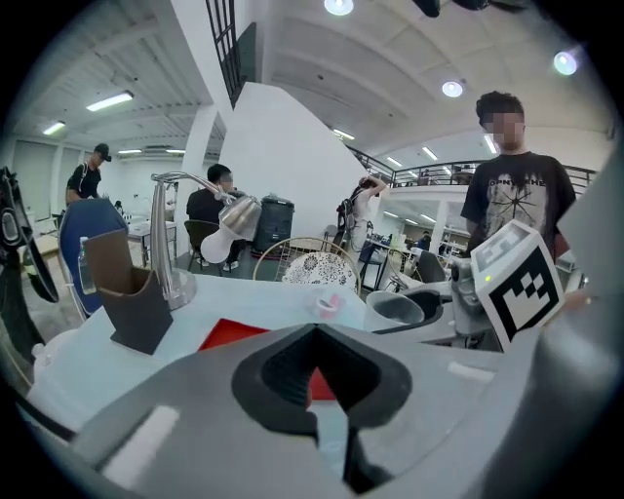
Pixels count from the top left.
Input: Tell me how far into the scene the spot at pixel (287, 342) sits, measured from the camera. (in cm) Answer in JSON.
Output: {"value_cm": 7}
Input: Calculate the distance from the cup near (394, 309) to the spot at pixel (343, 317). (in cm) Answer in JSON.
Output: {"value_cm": 17}
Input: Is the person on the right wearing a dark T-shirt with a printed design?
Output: Yes, the T-shirt is dark with a printed design on the front.
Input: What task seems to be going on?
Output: Possibly handling items on a table with a gripper.
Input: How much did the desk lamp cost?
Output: Can't tell from the photo.
